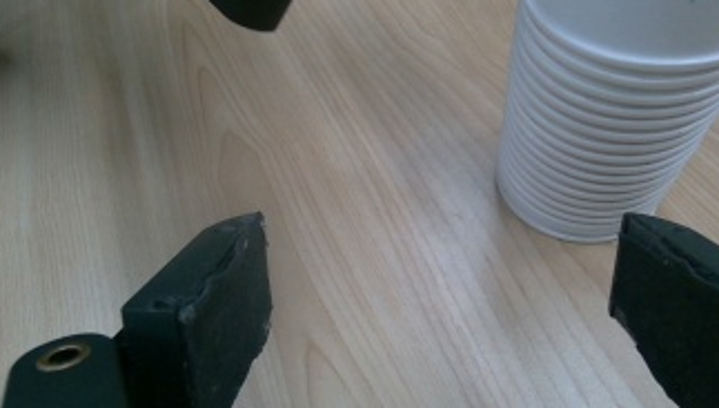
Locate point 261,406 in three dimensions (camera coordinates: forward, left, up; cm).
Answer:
(18.1, 3.6, -7.5)

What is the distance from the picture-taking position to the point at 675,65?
0.120 meters

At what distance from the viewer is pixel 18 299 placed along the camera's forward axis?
8.88 inches

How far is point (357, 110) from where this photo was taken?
259 mm

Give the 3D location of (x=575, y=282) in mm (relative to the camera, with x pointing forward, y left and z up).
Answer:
(187, -87, -31)

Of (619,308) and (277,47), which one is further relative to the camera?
(277,47)

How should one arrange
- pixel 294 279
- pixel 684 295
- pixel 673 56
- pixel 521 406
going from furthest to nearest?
pixel 294 279, pixel 521 406, pixel 673 56, pixel 684 295

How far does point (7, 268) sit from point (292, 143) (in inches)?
5.62

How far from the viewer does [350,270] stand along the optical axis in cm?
20.7

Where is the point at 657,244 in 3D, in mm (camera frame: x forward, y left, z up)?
(78, -51, -7)

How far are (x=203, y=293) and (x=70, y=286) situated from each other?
0.188 meters

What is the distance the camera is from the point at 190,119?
0.274 meters

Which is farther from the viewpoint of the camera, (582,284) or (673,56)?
(582,284)

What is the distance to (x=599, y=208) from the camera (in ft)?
0.576

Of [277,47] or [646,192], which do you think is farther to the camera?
[277,47]

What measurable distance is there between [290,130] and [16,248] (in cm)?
14.0

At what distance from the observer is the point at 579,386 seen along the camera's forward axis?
0.165m

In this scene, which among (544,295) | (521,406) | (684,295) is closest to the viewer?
(684,295)

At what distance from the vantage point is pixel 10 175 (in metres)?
0.271

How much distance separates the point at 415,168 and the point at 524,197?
57mm

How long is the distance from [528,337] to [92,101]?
0.886ft

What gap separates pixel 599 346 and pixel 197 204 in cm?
18.8

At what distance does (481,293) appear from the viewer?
191 mm
